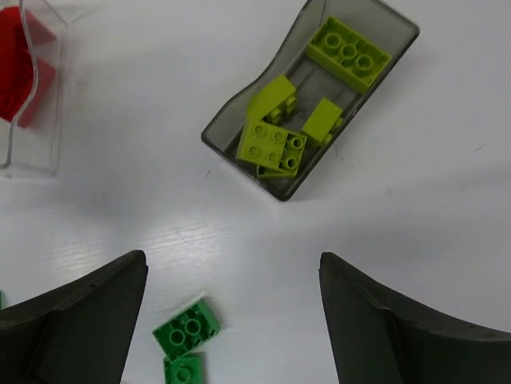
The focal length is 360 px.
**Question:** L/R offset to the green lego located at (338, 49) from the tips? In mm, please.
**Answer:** right by 84 mm

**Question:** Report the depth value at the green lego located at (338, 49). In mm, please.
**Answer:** roughly 299 mm

